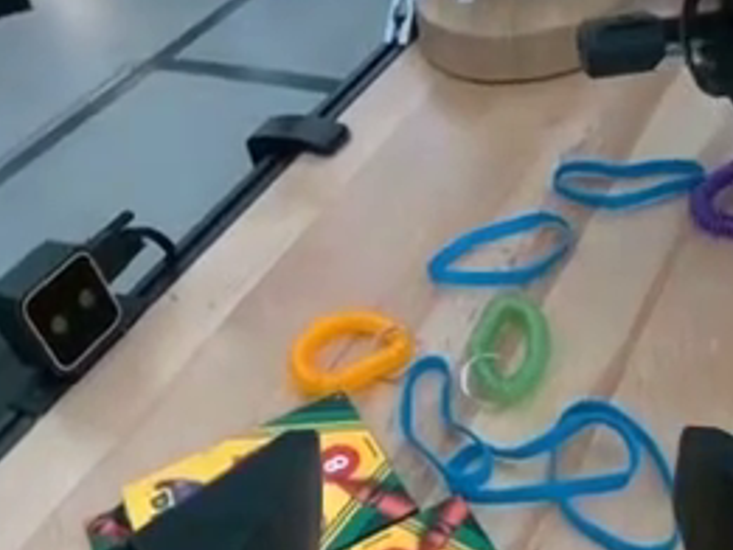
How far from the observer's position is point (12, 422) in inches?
16.45

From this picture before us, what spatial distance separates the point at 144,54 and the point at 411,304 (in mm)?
2632

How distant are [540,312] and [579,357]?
3.0 centimetres

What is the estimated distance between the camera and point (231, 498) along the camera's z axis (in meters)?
0.084

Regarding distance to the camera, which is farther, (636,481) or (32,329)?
(32,329)

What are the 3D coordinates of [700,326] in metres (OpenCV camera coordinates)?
(0.143, 0.022, 0.380)

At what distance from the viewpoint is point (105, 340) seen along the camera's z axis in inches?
17.28

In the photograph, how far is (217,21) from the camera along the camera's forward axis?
2.960m

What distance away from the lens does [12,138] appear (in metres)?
2.613

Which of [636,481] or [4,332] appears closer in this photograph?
[636,481]

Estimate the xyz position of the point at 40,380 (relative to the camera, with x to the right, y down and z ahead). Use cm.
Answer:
(-15.4, 5.0, 43.4)

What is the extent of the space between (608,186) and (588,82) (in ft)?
0.361

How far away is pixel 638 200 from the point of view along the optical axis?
452mm

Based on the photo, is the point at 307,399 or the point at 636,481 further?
the point at 307,399

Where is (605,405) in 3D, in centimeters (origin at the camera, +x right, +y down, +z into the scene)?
(9.5, 5.2, 35.5)

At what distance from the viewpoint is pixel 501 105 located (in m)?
0.549

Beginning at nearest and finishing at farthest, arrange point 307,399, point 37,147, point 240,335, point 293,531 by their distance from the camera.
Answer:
point 293,531 < point 307,399 < point 240,335 < point 37,147

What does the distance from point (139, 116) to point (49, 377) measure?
222.1 centimetres

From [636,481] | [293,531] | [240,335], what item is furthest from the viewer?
[240,335]

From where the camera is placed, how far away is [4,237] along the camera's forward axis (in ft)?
7.233

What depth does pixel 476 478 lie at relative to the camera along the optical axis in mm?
340

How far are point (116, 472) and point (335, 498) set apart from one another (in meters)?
0.104
